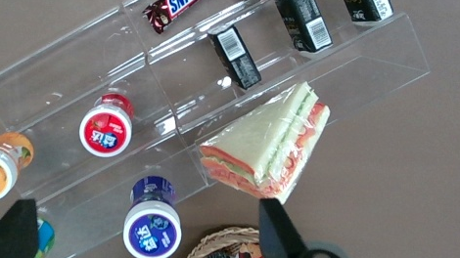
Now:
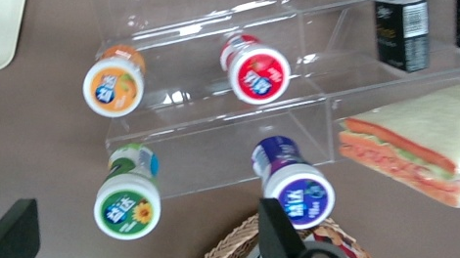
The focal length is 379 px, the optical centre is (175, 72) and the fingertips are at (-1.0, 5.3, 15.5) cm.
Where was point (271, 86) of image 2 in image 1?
[116, 138]
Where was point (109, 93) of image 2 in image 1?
out of view
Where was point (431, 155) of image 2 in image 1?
[243, 165]
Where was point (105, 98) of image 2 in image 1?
out of view
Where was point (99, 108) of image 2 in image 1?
out of view
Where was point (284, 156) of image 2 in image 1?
[141, 197]
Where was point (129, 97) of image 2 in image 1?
[1, 180]
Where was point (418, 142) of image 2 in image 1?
[235, 155]
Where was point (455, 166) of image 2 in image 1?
[255, 171]
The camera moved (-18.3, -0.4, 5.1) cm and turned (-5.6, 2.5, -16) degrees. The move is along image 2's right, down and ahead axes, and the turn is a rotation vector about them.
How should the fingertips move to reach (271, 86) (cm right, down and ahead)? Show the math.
In image 1: (116, 138)
Lens distortion: small
Corrected for the turn = (116, 138) rotated by (5.6, -2.5, 16) degrees = (89, 80)
Shift in x = 89 - 271 = -182 px
Pixels from centre = 89 - 175 = -86 px
Depth = (focal length * move right - pixels from centre * move ahead) / shift = (379 * (-18.3) - (-86) * 5.1) / (-182) = (-6935.7 - (-438.6)) / (-182) = -6497.1 / (-182) = 35.7 cm
Right of the camera = (x - centre x) * depth / focal length = (271 - 175) * 35.7 / 379 = 9.0 cm
Down from the camera = (y - centre y) * depth / focal length = (86 - 72) * 35.7 / 379 = 1.3 cm
Offset = (right, down, depth) - fingertips = (9.0, 1.3, 35.7) - (-1.0, 5.3, 15.5) = (10.0, -4.0, 20.2) cm
Between the fingers? no
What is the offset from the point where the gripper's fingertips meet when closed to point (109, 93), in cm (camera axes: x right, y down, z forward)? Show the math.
In image 1: out of view, so can't triangulate
Estimated depth ≈ 35.2 cm
Right of the camera = (x - centre x) * depth / focal length = (109 - 175) * 35.2 / 379 = -6.1 cm
Down from the camera = (y - centre y) * depth / focal length = (93 - 72) * 35.2 / 379 = 2.0 cm
Offset = (right, down, depth) - fingertips = (-6.1, 2.0, 35.2) - (-1.0, 5.3, 15.5) = (-5.1, -3.3, 19.7) cm
Between the fingers? no
